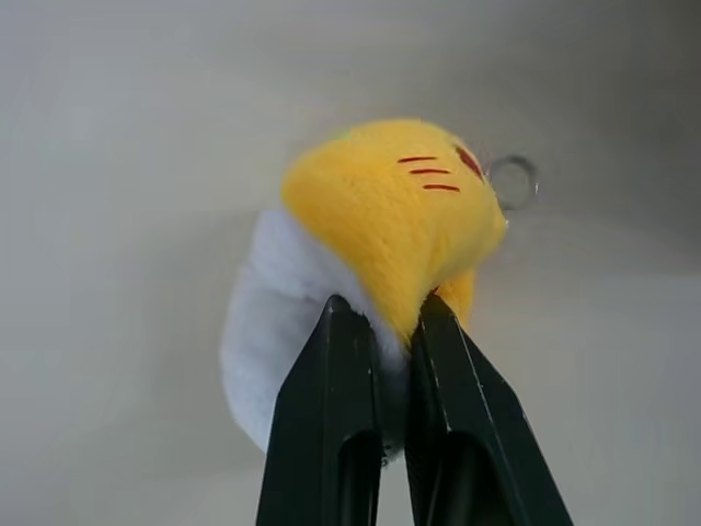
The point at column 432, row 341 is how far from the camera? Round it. About 7 centimeters
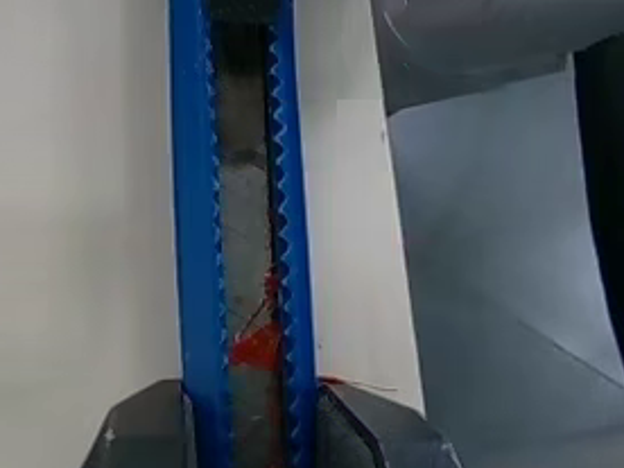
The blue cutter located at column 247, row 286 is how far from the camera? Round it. About 10 centimeters
